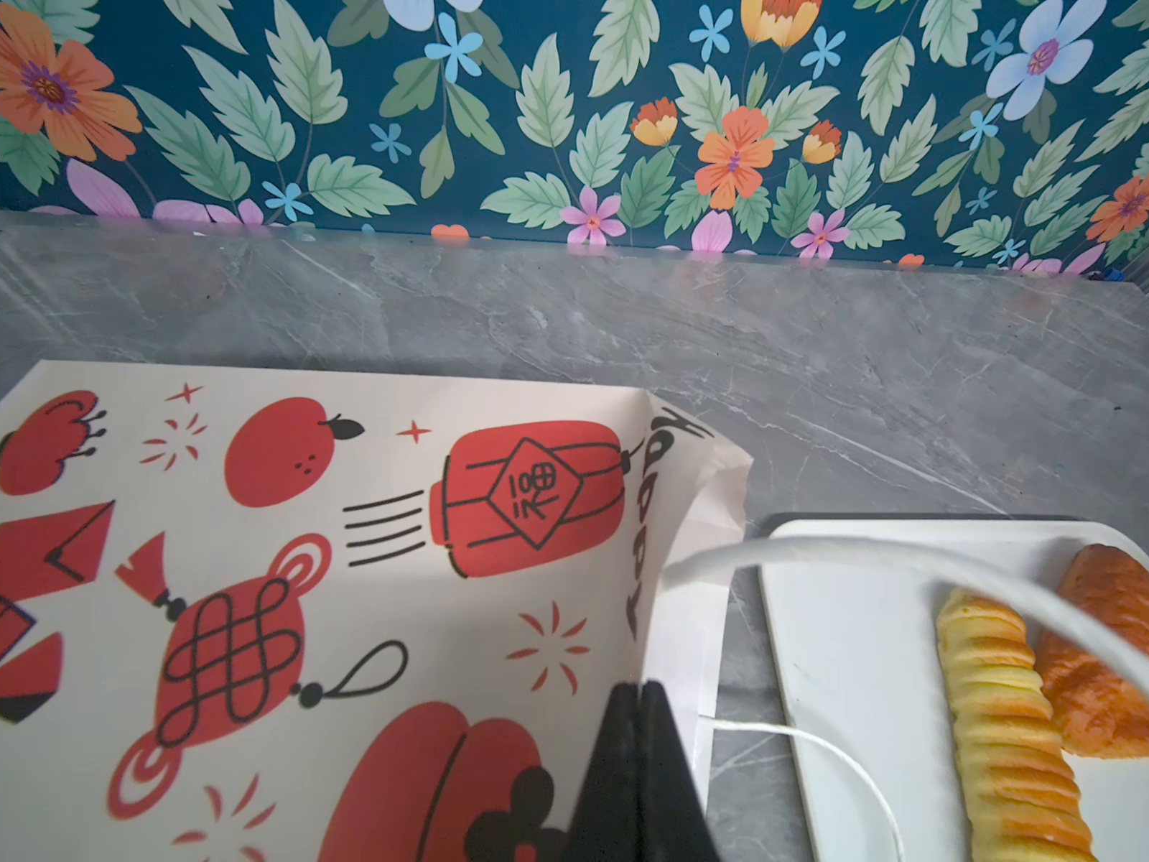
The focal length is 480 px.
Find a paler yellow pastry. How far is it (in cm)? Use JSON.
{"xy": [1021, 791], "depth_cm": 23.5}
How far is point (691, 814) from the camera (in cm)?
6.4
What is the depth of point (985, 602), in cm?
29.0
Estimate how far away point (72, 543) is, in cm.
21.0
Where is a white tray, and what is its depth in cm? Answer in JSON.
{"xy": [853, 636], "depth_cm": 28.9}
